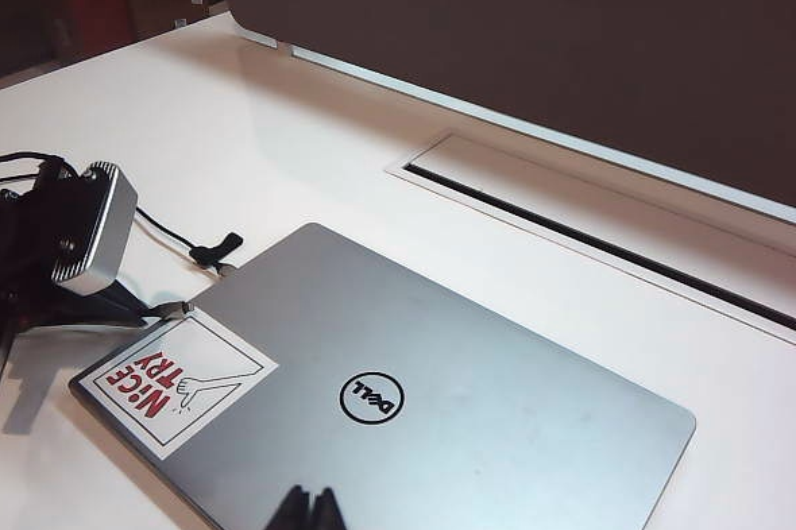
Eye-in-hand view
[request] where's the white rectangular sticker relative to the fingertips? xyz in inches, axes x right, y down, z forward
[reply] (-4.5, 1.2, 11.8)
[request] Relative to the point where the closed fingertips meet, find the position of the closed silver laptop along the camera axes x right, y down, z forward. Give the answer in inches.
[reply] (0.8, 1.8, 11.0)
